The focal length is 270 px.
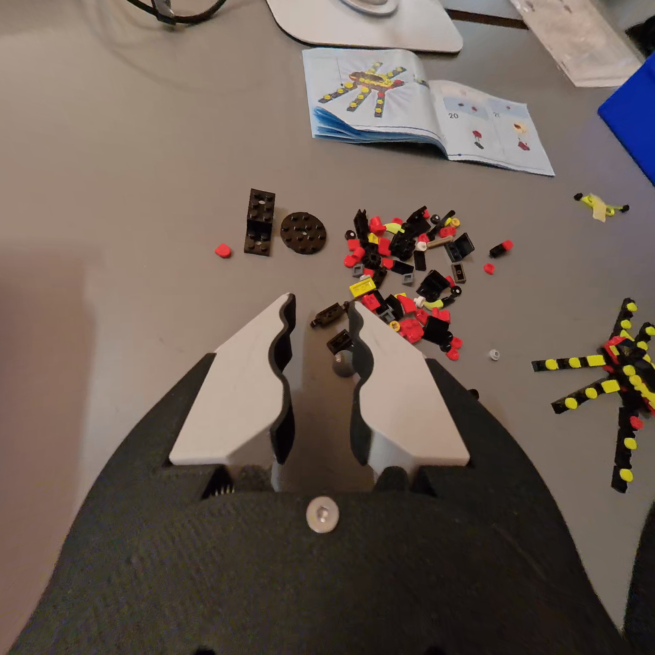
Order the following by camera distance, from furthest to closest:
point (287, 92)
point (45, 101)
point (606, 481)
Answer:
point (287, 92) > point (606, 481) > point (45, 101)

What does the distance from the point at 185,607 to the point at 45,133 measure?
0.822 feet

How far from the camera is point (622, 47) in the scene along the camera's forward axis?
17.79 inches

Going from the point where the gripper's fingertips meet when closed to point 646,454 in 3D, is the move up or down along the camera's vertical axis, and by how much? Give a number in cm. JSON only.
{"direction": "down", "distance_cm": 11.4}

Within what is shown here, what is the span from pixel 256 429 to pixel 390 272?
0.533ft

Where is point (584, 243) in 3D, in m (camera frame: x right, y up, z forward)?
(0.256, 0.084, 0.274)

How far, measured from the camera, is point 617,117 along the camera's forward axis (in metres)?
0.349

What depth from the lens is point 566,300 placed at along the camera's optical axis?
0.243m

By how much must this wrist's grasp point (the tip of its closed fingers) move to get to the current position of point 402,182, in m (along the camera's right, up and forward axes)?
(0.064, 0.109, 0.081)

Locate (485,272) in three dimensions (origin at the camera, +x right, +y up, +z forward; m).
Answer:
(0.131, 0.046, 0.228)

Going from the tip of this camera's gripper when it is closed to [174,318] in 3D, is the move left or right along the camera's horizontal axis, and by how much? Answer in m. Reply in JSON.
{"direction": "left", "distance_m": 0.086}

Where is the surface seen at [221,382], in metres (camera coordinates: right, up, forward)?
(-0.032, -0.017, 0.083)

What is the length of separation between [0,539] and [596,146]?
0.600 m

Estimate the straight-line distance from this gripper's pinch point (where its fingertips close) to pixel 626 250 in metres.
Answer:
0.350

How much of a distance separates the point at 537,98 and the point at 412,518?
48.7 centimetres

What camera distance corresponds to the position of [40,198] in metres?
0.154

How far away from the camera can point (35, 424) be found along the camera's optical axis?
126mm

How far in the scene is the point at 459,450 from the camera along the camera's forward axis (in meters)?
0.065

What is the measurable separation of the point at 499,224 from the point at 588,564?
25.6 centimetres

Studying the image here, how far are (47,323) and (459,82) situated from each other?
1.389 feet

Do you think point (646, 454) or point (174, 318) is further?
point (646, 454)

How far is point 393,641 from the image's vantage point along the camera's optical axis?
1.47 inches

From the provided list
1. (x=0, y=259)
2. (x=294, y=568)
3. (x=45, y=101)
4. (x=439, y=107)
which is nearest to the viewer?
(x=294, y=568)

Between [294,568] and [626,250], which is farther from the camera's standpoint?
[626,250]

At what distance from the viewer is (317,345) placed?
0.172 m

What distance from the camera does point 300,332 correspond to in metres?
0.172

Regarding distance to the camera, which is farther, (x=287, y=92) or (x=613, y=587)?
(x=287, y=92)
